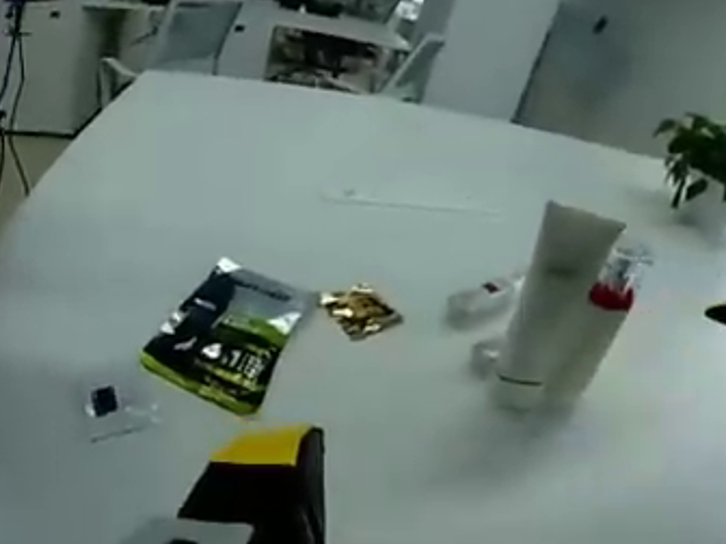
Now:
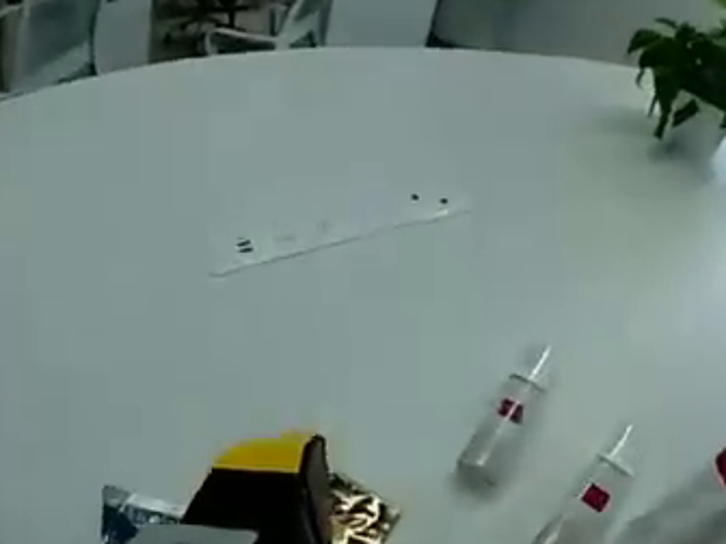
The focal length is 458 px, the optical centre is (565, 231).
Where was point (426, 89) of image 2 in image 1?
[493, 146]
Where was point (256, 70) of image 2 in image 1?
[357, 102]
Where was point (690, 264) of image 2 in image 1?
[664, 279]
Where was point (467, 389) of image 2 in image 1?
[470, 286]
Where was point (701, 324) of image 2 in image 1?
[655, 309]
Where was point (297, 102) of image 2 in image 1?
[396, 132]
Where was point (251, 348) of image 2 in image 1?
[343, 235]
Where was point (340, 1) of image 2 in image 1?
[435, 78]
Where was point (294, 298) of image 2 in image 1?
[377, 222]
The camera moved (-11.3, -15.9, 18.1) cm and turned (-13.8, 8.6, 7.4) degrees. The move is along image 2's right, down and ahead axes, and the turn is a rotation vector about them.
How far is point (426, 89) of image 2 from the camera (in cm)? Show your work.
Same point in image 1: (493, 146)
Lens distortion: too large to triangulate
Depth by eye ≈ 77.2 cm
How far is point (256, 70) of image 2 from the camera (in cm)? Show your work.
Same point in image 1: (357, 102)
Lens distortion: too large to triangulate
Depth by eye ≈ 63.6 cm
